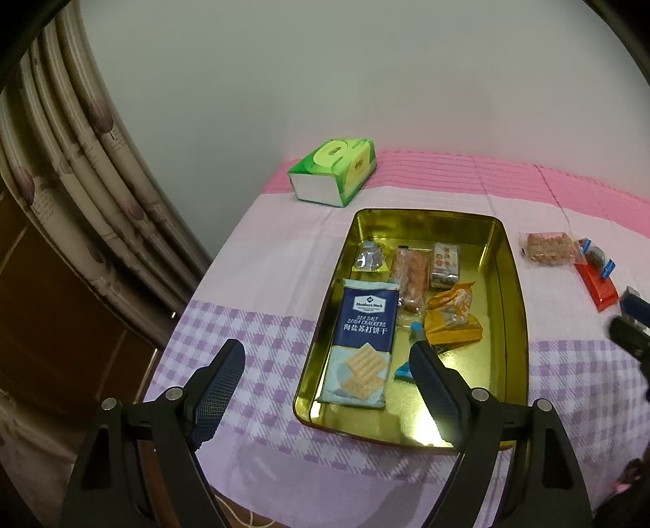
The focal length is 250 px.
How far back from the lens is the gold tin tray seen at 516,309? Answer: 6.9 in
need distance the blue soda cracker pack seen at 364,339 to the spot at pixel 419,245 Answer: 5.8 in
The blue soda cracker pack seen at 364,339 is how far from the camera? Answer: 8.3 in
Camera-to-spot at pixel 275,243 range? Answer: 14.1 in
